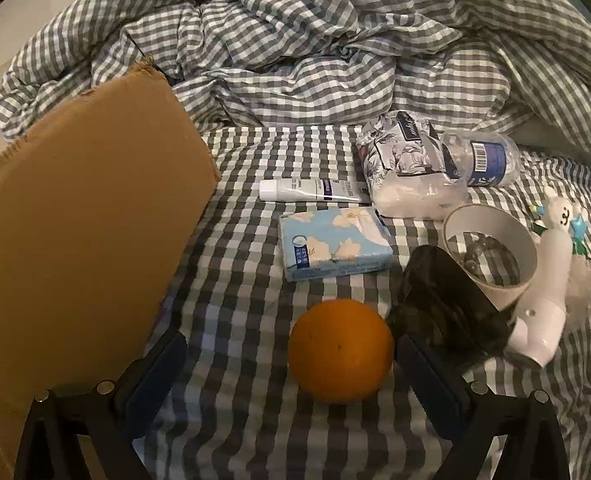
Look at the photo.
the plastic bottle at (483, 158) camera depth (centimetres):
20.1
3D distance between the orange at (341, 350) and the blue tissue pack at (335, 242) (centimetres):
8.4
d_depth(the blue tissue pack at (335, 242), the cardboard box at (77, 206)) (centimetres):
9.1
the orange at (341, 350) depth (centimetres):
9.9
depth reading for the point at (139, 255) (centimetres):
11.4
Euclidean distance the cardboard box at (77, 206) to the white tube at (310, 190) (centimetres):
18.4
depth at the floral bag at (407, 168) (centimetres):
19.0
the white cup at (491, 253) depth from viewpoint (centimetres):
18.0
